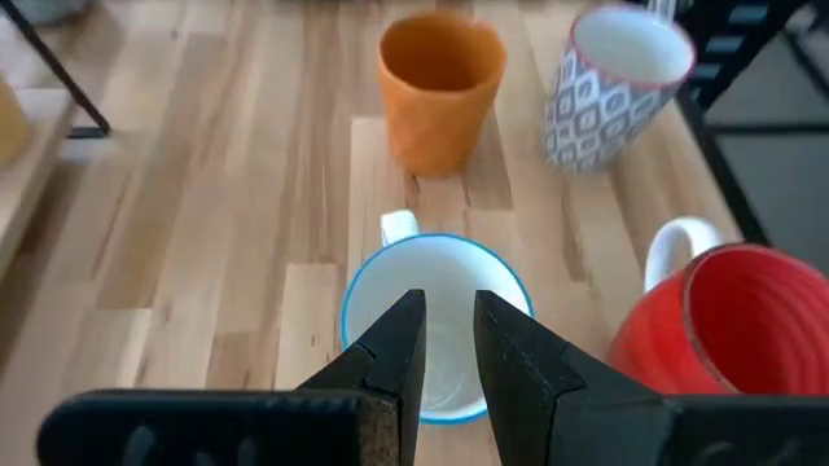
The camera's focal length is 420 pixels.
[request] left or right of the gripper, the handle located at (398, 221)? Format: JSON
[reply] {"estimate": "left"}
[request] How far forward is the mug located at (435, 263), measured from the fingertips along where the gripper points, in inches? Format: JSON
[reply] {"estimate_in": 3.7}
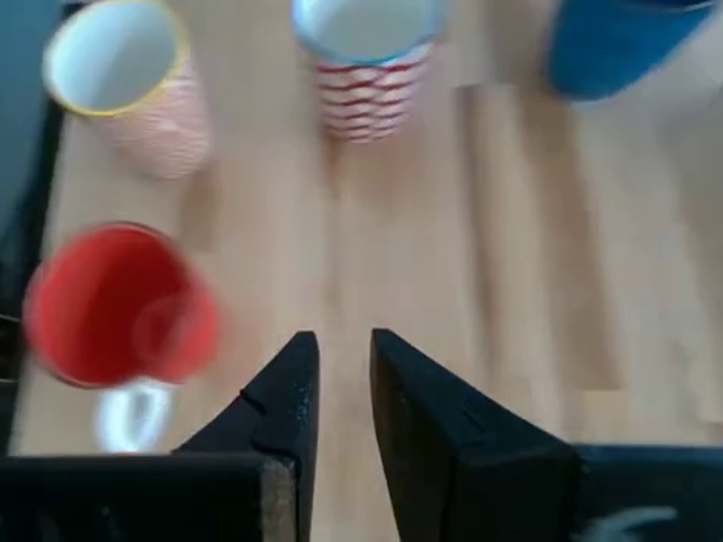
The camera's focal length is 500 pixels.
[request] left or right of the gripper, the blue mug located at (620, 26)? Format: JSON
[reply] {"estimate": "right"}
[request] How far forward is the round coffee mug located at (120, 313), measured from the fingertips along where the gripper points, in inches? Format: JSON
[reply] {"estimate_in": 7.7}
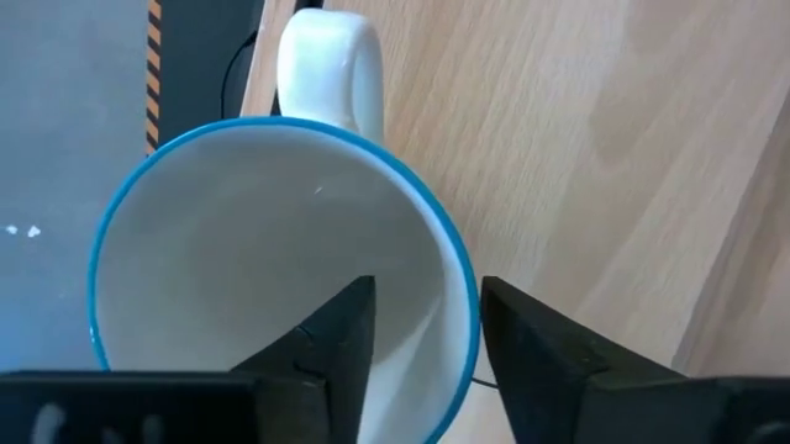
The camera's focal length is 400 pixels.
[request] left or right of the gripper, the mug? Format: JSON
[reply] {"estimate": "left"}
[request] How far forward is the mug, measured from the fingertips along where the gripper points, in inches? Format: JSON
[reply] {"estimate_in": 0.3}
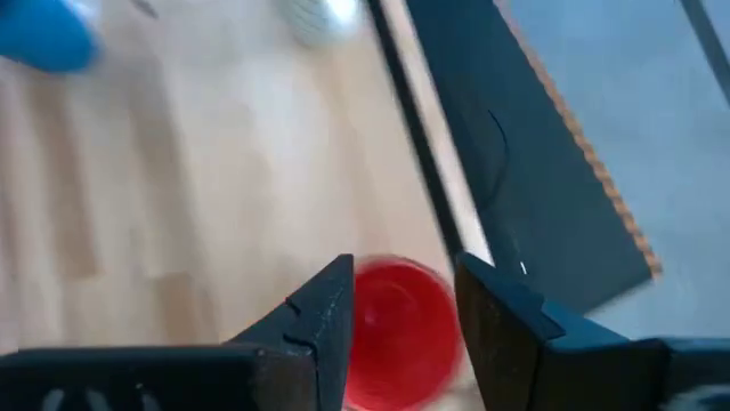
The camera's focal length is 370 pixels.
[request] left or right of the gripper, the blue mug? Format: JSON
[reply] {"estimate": "left"}
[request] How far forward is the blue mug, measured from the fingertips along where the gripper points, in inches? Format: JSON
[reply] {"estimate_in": 10.1}
